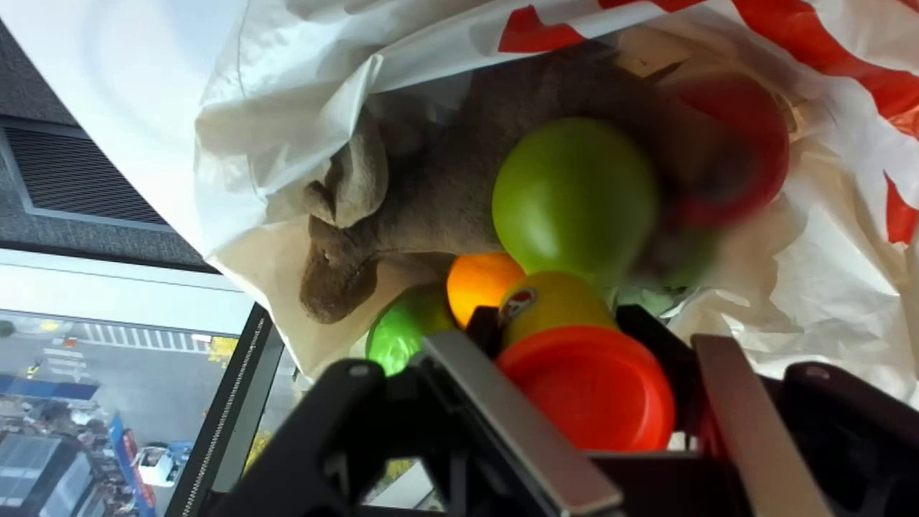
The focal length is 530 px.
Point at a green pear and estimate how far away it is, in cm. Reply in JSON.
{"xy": [574, 194], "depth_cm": 19.0}
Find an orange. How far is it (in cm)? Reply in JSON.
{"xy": [484, 283], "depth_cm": 26.8}
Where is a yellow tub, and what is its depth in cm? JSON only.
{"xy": [577, 373], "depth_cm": 12.3}
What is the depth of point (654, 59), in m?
0.234
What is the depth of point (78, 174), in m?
1.069
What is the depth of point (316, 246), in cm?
26.4
